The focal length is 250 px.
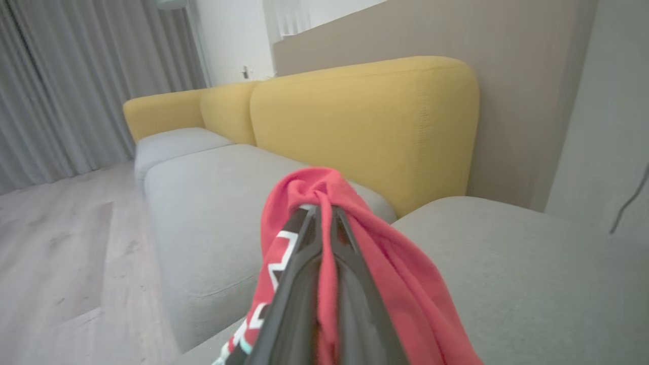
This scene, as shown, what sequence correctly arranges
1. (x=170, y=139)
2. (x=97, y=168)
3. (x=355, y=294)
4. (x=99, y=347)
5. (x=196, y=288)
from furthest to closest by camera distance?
(x=97, y=168) → (x=170, y=139) → (x=99, y=347) → (x=196, y=288) → (x=355, y=294)

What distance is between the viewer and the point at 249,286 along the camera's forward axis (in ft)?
1.47

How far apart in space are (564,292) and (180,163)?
1248 millimetres

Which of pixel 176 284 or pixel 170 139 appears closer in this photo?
pixel 176 284

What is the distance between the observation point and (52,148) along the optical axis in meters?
2.37

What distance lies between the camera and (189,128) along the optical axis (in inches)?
83.93

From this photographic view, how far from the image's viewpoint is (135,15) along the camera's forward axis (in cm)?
249.0

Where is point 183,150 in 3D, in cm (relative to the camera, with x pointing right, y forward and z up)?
(-79.3, 138.7, 24.3)

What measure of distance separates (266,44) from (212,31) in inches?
44.71

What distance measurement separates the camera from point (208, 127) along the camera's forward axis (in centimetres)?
223.7

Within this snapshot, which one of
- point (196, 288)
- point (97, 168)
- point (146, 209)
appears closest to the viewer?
point (196, 288)

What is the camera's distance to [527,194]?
72.4 centimetres

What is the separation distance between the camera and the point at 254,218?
576 millimetres

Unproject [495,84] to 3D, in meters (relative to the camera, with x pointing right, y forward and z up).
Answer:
(0.493, 0.696, 0.314)

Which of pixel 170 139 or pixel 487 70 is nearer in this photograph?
pixel 487 70

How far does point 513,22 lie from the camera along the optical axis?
0.61 m

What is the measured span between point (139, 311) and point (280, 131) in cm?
89.1

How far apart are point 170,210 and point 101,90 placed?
2844 mm

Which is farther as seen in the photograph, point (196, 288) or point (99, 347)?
point (99, 347)

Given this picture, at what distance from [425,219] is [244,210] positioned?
417 millimetres

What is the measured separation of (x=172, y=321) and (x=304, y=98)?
0.81m

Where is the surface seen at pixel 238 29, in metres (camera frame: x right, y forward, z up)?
(-0.660, 1.863, 1.263)

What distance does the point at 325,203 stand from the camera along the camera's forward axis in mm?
97
